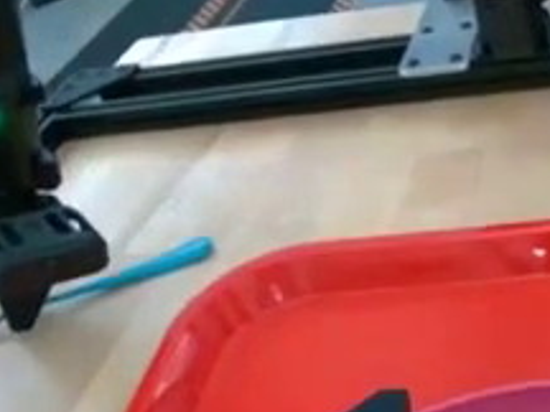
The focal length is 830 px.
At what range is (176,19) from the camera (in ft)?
11.802

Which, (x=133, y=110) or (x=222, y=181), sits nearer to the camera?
(x=222, y=181)

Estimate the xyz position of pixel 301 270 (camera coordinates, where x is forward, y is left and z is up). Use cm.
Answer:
(45.1, -1.5, -3.5)

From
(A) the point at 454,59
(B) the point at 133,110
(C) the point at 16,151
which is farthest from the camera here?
(B) the point at 133,110

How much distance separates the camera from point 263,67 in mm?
677

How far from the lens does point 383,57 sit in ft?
2.087

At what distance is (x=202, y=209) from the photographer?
22.19 inches

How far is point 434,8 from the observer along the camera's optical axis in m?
0.647

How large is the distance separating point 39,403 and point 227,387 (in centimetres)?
10.5

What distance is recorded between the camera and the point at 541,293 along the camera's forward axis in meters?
0.389

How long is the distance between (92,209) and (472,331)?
31.2cm

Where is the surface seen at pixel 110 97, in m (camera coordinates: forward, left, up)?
(0.726, 0.124, 0.083)

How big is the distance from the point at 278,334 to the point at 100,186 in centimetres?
24.4

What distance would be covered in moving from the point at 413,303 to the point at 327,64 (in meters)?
0.288

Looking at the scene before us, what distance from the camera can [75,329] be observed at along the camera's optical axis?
499 millimetres

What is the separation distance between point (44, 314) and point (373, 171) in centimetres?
21.1

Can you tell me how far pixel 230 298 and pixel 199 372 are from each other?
0.046m

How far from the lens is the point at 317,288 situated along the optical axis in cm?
45.0

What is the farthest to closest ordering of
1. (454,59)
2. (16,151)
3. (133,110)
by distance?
(133,110) → (454,59) → (16,151)

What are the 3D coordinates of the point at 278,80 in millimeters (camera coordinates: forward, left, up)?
(666, -7, 95)

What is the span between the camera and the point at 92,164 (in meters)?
0.662

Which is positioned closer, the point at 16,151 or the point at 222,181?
the point at 16,151
